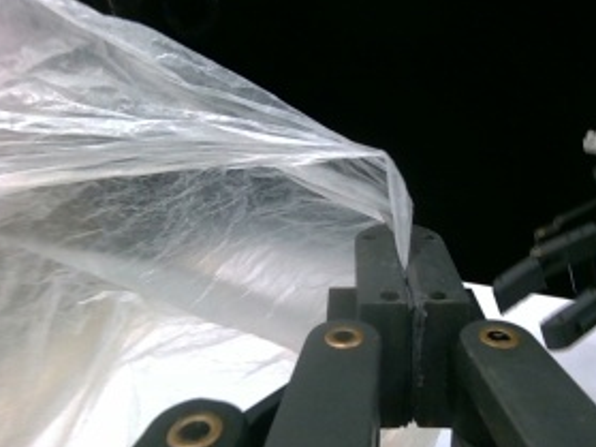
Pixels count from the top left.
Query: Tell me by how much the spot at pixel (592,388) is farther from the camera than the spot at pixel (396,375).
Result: 0.294 m
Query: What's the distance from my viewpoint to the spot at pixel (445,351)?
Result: 0.075 m
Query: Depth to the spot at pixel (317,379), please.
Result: 0.061 m
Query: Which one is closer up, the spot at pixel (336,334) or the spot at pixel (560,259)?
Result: the spot at pixel (336,334)
